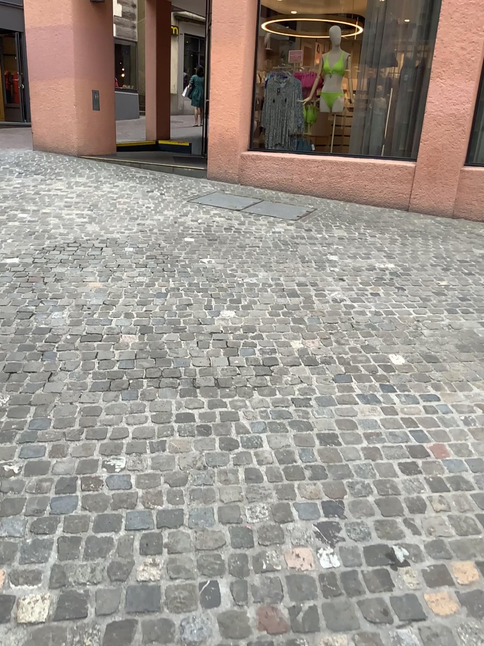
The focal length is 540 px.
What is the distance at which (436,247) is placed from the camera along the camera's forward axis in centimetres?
491

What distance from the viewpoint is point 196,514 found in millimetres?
1940

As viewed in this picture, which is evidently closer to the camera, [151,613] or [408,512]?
[151,613]

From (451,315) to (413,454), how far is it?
1.57 meters

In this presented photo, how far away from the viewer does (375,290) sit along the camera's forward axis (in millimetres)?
3949

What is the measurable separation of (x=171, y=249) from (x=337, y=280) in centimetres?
146

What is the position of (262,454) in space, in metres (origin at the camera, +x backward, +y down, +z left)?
(-2.26, 0.58, -0.09)

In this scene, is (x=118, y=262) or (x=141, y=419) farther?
(x=118, y=262)

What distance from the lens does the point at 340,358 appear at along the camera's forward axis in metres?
3.04

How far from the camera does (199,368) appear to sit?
290 cm

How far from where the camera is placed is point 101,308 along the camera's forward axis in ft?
11.5

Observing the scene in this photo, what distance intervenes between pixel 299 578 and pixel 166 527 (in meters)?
0.49

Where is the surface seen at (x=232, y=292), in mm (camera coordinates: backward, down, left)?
(-3826, -165, 65)

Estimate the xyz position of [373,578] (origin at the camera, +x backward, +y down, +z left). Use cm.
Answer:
(-173, 84, -43)

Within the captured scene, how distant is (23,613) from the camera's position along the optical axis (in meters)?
1.57

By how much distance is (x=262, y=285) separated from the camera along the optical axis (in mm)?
3975

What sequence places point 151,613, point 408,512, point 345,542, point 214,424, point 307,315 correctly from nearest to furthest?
point 151,613 → point 345,542 → point 408,512 → point 214,424 → point 307,315

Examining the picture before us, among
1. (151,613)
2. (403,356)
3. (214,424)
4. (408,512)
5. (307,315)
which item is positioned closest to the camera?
(151,613)

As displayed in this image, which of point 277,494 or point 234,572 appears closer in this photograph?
point 234,572

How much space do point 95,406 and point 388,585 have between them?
148 cm

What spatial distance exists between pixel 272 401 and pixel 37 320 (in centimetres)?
160

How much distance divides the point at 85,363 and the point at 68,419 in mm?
499

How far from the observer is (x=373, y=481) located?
2.13 m
